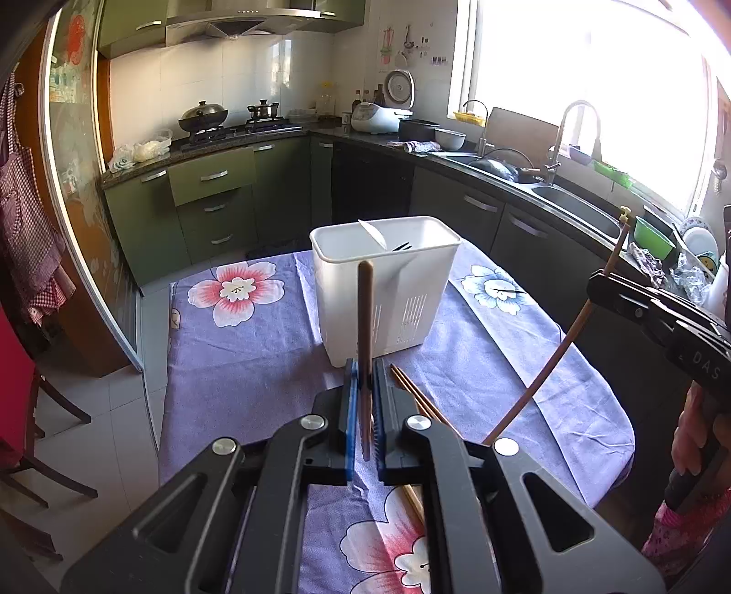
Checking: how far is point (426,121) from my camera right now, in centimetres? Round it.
approximately 124 centimetres

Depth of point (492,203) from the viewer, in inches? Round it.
approximately 31 inches

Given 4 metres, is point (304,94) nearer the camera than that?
yep

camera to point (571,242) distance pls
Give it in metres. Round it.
approximately 0.61 metres

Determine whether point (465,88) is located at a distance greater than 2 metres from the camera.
nope

